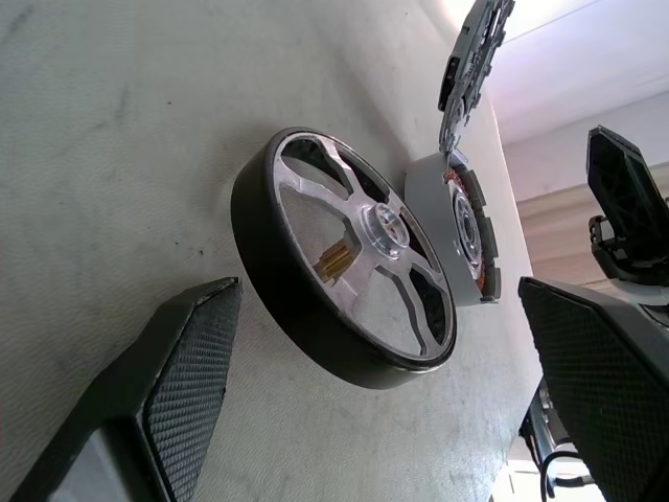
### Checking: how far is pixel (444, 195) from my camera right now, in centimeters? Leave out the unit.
20.3

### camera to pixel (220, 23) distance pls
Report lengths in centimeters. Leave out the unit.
13.6

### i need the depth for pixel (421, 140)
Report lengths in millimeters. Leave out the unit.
293

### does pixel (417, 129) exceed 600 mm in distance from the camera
no

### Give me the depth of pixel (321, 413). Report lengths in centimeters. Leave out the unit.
13.3

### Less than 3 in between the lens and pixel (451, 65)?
no

